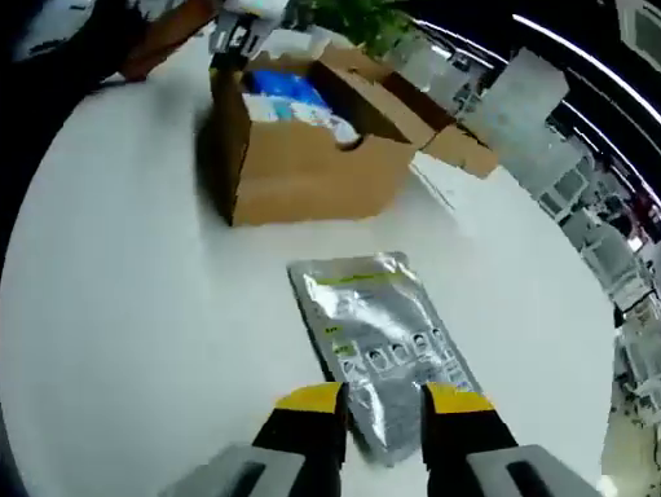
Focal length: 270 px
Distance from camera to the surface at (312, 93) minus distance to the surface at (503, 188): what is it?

-0.284 m

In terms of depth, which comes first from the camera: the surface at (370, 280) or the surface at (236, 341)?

the surface at (236, 341)

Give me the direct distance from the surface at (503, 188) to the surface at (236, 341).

0.722 m

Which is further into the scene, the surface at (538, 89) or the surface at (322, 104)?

the surface at (538, 89)

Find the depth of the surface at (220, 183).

0.247 m

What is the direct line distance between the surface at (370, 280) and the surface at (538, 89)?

5.485 m

